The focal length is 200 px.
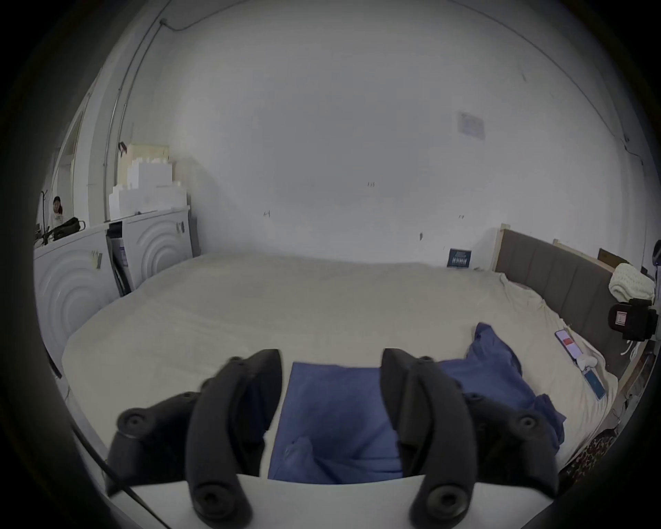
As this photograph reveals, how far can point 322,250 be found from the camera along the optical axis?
3.987 feet

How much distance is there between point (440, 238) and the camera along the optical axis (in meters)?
1.11

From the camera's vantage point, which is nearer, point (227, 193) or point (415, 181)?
point (415, 181)

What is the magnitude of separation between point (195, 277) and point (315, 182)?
838 mm

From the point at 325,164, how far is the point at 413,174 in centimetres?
52.3

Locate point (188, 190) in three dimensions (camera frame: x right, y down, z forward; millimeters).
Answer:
(-1107, -582, 1180)

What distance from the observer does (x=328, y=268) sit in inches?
39.64

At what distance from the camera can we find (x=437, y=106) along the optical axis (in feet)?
2.74

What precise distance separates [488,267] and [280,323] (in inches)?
55.40

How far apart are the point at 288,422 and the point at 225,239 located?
130.0 cm

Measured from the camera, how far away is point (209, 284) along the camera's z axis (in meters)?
0.74

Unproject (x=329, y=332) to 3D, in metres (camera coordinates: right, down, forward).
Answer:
(-0.005, 0.186, 0.518)

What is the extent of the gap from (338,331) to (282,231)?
2.807 ft

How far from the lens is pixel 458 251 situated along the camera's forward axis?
111.7 cm

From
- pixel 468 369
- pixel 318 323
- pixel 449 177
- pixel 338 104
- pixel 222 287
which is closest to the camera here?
pixel 468 369

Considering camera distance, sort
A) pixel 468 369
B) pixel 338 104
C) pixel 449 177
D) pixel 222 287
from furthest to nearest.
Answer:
pixel 449 177
pixel 338 104
pixel 222 287
pixel 468 369

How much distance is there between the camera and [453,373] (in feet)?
1.18

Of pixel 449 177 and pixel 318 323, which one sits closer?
pixel 318 323

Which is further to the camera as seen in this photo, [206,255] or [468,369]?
[206,255]

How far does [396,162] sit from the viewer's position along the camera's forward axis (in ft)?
3.29

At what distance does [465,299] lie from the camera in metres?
0.69

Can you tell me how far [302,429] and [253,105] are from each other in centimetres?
158.2

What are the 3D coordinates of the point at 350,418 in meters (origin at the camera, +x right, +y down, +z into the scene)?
(0.035, 0.279, 0.283)
